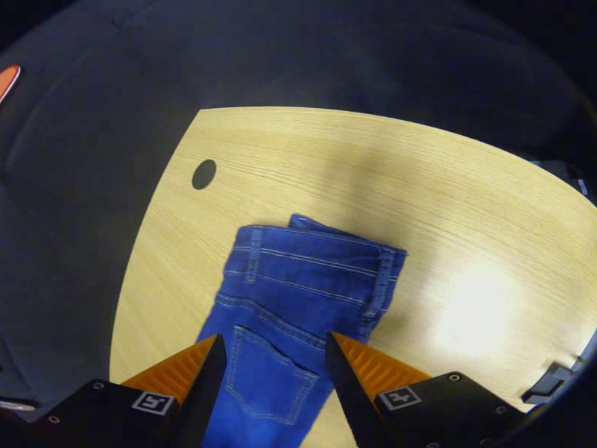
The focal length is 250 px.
Input: Compare the jeans at (284, 314) with the surface at (70, 180): which one is closer to the camera?
Output: The jeans at (284, 314)
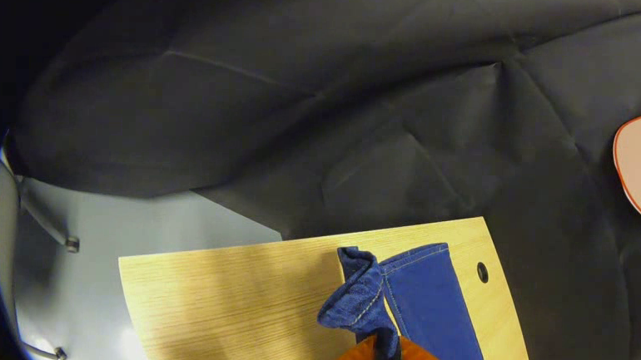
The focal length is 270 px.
Input: Compare the wooden table at (231, 313) with the jeans at (430, 309): which one is closer to the camera?
Output: The wooden table
